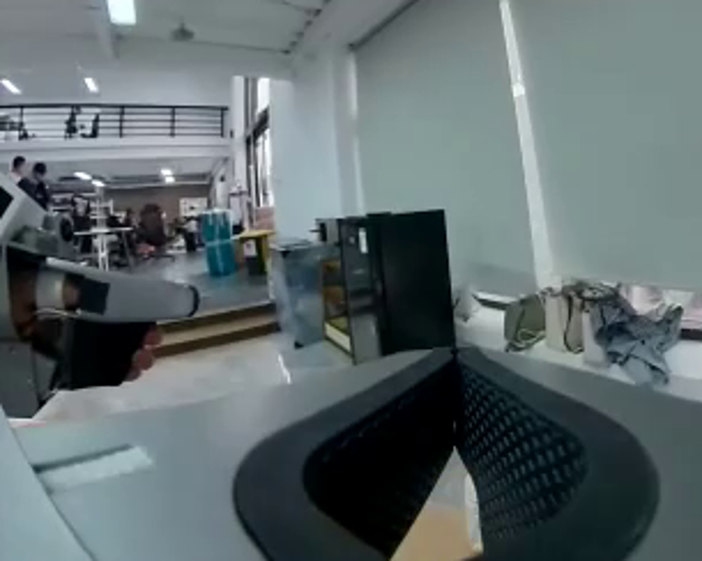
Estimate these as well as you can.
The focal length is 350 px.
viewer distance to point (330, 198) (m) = 3.2
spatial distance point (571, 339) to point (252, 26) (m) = 3.7
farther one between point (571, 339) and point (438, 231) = point (438, 231)
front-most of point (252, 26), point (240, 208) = point (252, 26)
